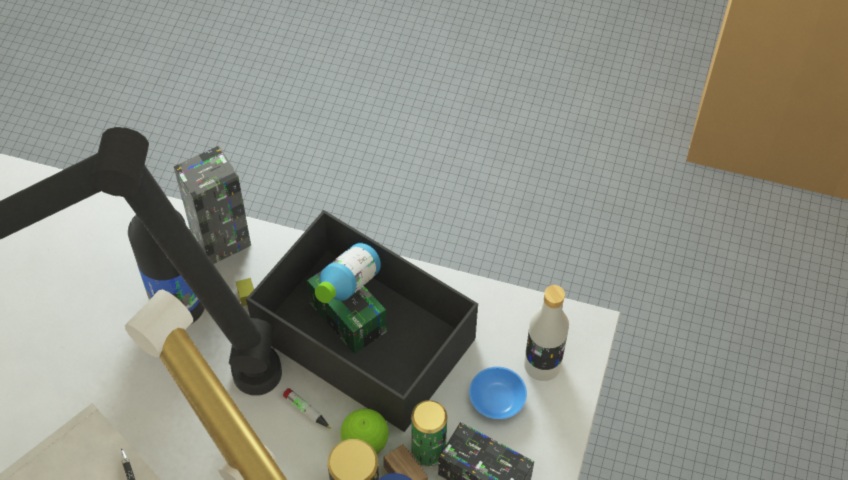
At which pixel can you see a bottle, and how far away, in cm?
[547, 336], 214.6 cm

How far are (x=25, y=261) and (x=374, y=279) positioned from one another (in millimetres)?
585

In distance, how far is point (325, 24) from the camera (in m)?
3.60

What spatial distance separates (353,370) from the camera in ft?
7.07

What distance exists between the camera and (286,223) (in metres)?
3.29

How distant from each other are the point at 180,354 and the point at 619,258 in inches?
64.31

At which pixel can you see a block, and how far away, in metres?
[244,289], 2.320 metres

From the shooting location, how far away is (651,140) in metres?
3.42

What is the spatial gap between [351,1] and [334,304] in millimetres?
1562

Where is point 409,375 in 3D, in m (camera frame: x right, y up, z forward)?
(-0.023, -0.216, 2.270)

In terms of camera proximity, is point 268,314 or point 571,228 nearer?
point 268,314

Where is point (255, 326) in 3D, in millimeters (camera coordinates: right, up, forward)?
(-255, -131, 2151)

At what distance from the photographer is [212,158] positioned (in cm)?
223.4

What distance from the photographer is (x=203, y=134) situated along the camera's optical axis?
3.42 meters

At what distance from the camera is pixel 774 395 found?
10.072 feet

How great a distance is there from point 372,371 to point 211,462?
29.0cm

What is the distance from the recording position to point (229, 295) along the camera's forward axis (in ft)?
6.73

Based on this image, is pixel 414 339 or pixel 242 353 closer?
pixel 242 353

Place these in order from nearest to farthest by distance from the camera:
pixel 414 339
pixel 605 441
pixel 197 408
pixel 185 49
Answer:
pixel 197 408
pixel 414 339
pixel 605 441
pixel 185 49
